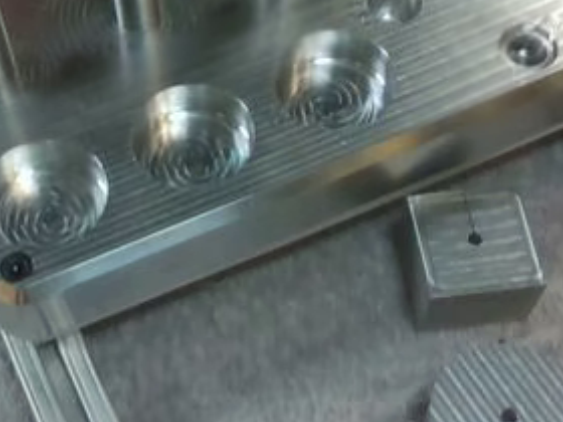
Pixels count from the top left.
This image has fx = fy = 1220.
true distance the surface at (53, 37) to the surface at (525, 398): 19.7 cm.
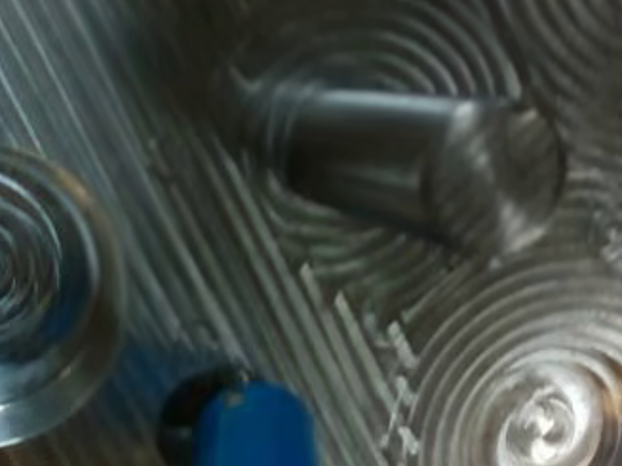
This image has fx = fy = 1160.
true distance the surface at (394, 459) to the surface at (314, 236): 3.7 cm.
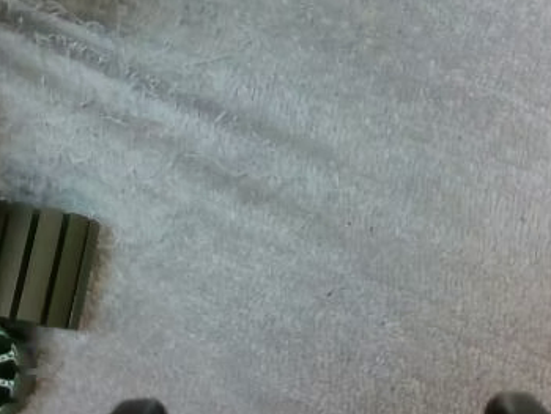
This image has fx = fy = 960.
true distance the surface at (243, 402) to the surface at (194, 35): 14.6 cm.
